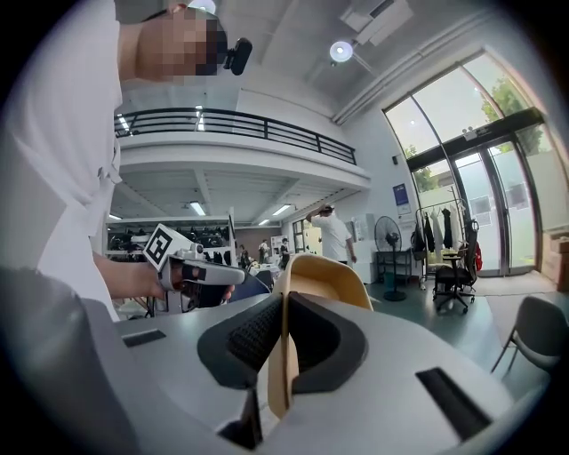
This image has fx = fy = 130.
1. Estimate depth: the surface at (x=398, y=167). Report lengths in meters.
2.49 m.
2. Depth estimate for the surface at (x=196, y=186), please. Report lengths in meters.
2.83 m.
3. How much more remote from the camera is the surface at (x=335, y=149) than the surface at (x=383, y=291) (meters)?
1.11 m.
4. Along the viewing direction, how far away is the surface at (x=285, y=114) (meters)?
2.88 m.
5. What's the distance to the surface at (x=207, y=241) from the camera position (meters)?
1.65 m.
